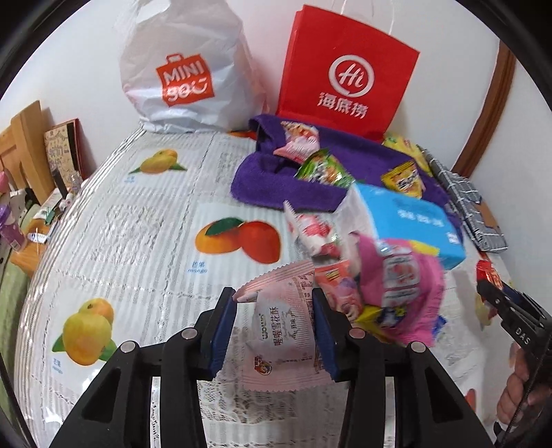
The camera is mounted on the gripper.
distance from camera to the spot at pixel <256, 176> (centimeters) = 21.5
the spot at pixel <353, 205> ↔ the spot at pixel <336, 403> distance (centimeters) = 17.9
range to the spot at pixel <117, 314> (centimeters) = 13.3
the spot at pixel <353, 205> distance from viewpoint (centimeters) = 20.1
the spot at pixel <186, 262> observed depth (centimeters) = 17.8
lens-to-spot at pixel <336, 403> distance (centimeters) = 11.6
deeper of the spot at pixel <438, 142> and the spot at pixel <170, 205> = spot at pixel <438, 142>
